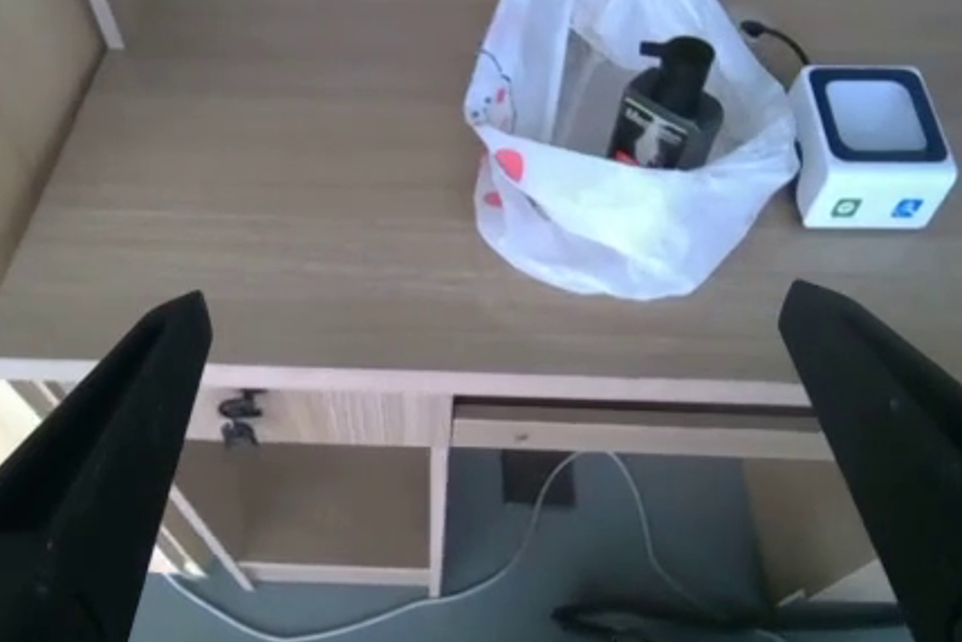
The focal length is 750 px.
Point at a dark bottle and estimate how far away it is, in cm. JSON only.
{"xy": [667, 113], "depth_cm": 47.4}
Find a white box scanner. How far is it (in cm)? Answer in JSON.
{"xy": [868, 140], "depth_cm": 52.0}
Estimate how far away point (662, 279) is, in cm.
46.8
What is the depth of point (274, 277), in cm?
51.8
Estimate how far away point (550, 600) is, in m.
1.085
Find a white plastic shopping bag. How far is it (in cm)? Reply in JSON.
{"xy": [604, 173], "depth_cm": 45.0}
